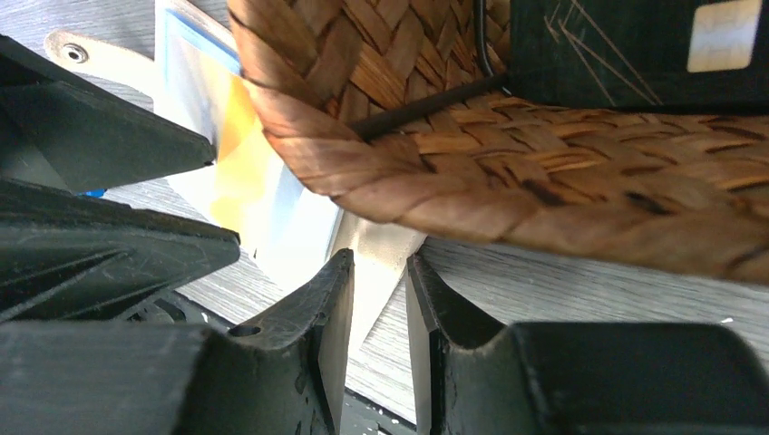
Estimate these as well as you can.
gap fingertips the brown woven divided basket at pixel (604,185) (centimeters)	11.4
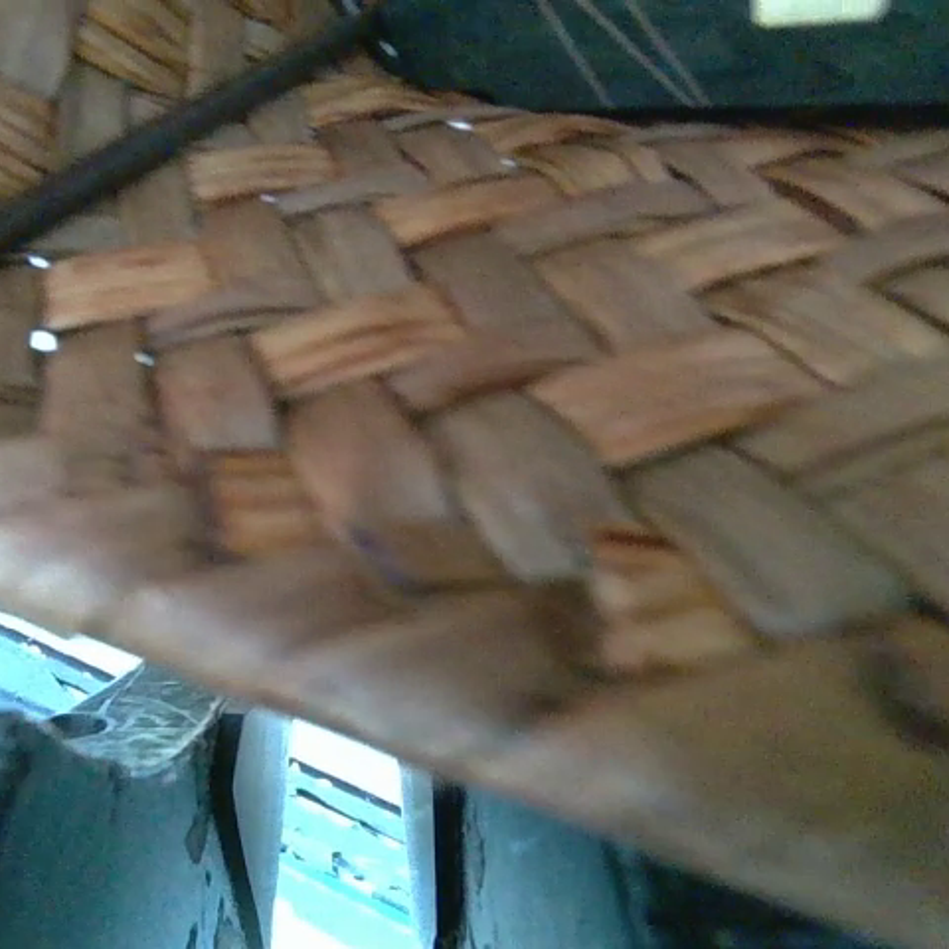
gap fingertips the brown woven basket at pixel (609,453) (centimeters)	11.4
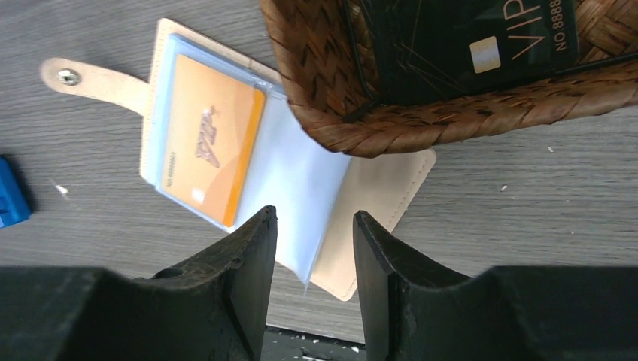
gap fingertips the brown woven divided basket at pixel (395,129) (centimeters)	7.8
